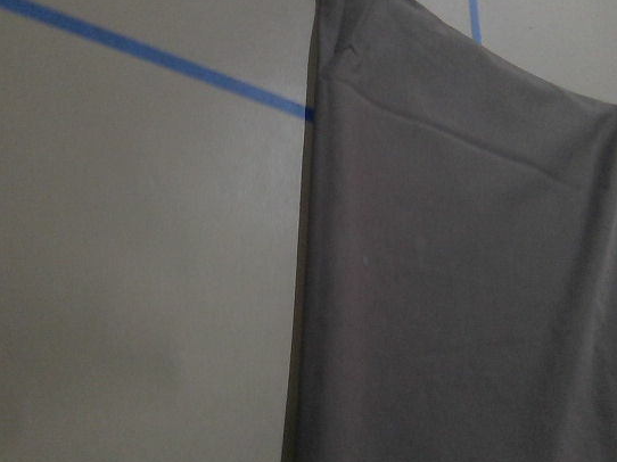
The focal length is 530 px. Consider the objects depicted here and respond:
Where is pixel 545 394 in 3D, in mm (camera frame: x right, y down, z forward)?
(153, 106, 342)

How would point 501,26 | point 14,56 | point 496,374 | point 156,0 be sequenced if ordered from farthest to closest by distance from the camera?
point 501,26 → point 496,374 → point 156,0 → point 14,56

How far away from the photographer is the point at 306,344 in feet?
0.878

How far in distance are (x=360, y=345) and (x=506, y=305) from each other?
0.123m

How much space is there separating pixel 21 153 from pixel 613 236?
1.423 ft

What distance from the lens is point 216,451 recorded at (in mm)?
230

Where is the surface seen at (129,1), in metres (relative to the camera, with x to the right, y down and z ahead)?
(-0.095, -0.121, 0.280)

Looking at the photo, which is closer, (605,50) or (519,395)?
(519,395)

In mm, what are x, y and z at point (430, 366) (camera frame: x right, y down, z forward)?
(70, 78, 302)

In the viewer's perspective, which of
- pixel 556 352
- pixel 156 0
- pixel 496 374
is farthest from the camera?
pixel 556 352

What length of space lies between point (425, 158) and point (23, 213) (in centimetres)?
24.1

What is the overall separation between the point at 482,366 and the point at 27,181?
26.6 centimetres

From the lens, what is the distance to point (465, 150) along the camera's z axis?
0.378 metres

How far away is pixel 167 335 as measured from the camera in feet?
0.773

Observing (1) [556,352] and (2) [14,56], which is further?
(1) [556,352]

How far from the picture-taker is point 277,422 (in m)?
0.248

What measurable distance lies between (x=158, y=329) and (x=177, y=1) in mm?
182

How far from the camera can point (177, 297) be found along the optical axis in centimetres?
24.3

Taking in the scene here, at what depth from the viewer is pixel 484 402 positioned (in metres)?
0.314

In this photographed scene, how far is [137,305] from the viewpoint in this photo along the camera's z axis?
233 millimetres

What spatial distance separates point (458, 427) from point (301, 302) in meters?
0.118

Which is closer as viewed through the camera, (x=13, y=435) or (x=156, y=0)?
(x=13, y=435)

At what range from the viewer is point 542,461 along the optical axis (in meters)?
0.322
